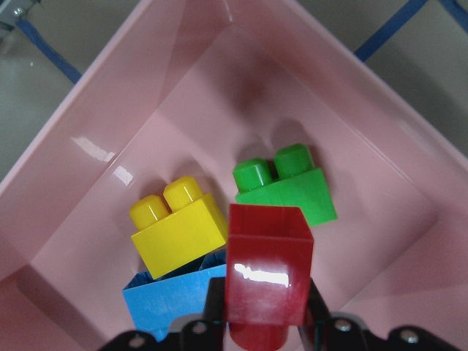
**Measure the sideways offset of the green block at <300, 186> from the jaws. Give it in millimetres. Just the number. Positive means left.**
-31

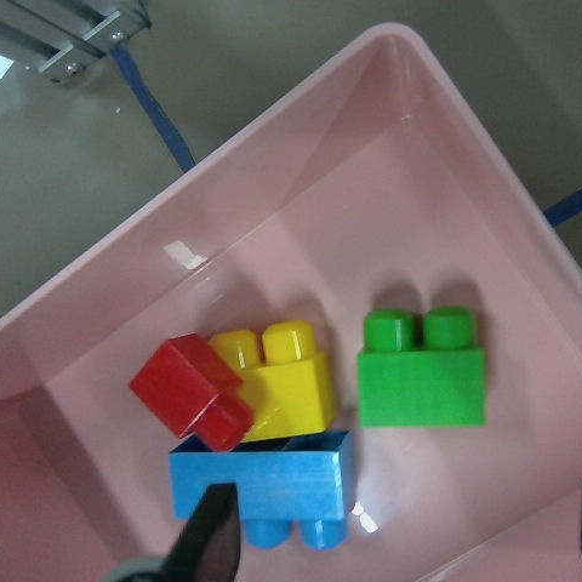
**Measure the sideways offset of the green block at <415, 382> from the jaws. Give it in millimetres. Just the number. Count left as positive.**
-12

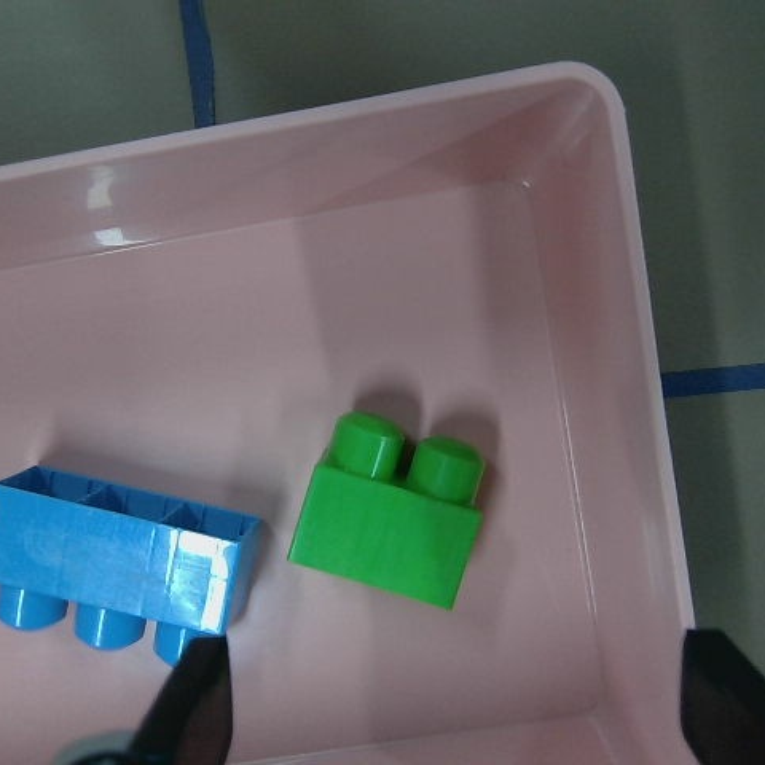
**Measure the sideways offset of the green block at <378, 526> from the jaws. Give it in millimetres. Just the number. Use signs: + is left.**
19

